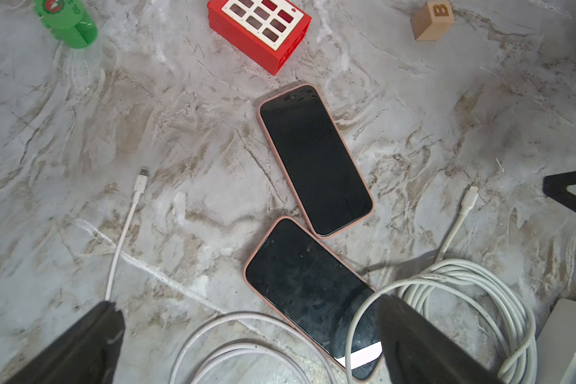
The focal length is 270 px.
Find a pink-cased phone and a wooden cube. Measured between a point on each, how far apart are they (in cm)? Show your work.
Pink-cased phone: at (300, 85), depth ≈ 29.6 cm
Wooden cube: at (433, 19), depth ≈ 31.0 cm
Gap across the image ≈ 17.5 cm
Depth gap = 31.0 - 29.6 = 1.4 cm
Total distance = √(gap across the image² + depth gap²) = √(17.5² + 1.4²) = 17.6 cm
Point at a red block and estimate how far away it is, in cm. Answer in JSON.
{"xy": [258, 20], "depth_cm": 28.5}
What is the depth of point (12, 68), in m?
0.28
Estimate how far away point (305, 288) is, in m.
0.25
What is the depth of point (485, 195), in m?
0.30
